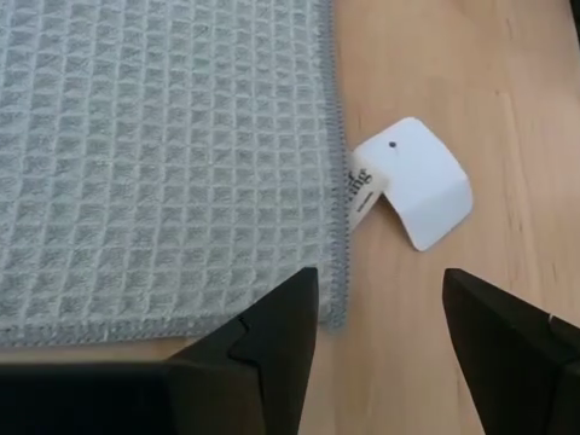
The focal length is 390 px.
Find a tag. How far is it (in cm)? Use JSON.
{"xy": [417, 181], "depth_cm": 14.6}
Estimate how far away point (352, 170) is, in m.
0.140
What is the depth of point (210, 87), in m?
0.130
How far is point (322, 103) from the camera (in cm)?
14.3
